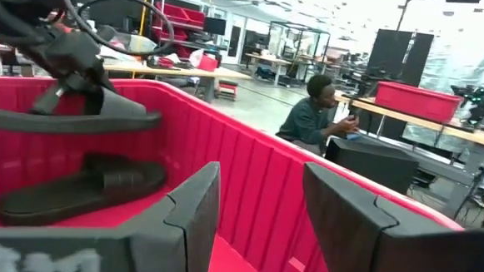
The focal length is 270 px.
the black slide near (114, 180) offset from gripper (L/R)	22.4 centimetres left.
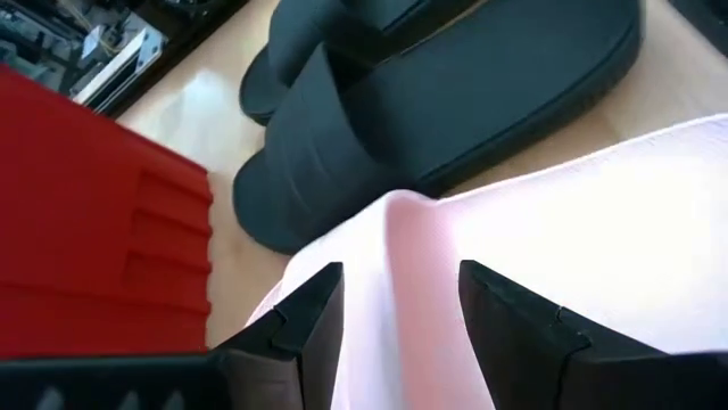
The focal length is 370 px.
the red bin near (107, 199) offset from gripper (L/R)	17.3 centimetres left.
